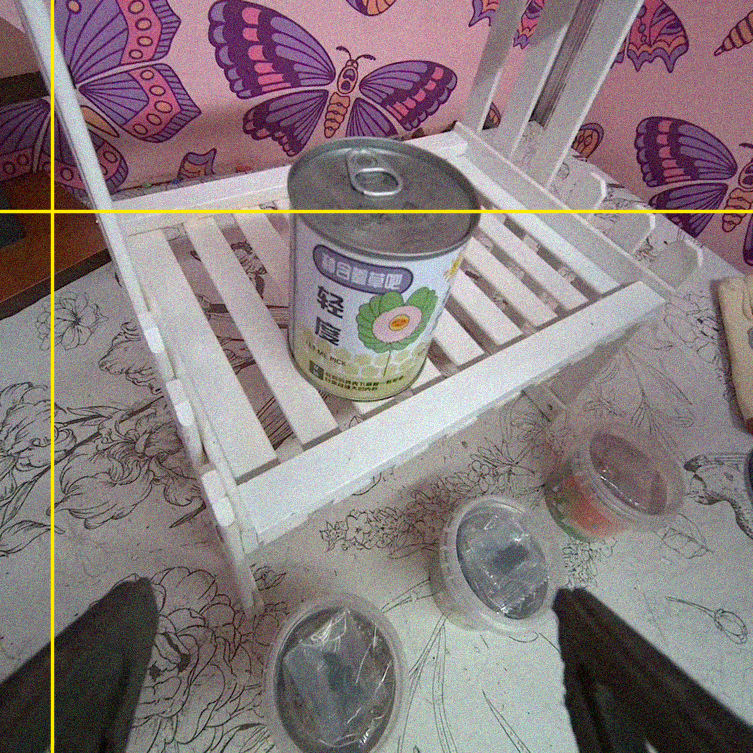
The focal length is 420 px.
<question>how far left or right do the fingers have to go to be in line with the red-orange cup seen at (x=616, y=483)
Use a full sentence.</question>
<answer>The lateral shift required before the jaws line up with the red-orange cup seen at (x=616, y=483) is 0.173 m to the right.</answer>
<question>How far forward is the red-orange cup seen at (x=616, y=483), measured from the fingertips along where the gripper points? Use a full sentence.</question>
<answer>Ignoring sideways offset, the red-orange cup seen at (x=616, y=483) is ahead of the fingertips along the gripper's axis by 0.153 m.</answer>
